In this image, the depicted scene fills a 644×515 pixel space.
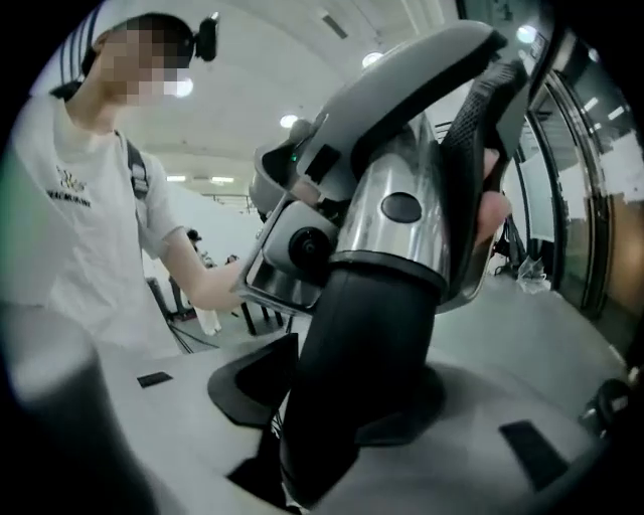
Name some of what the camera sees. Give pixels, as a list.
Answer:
- black hose cuff (357, 352)

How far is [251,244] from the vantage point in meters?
4.65
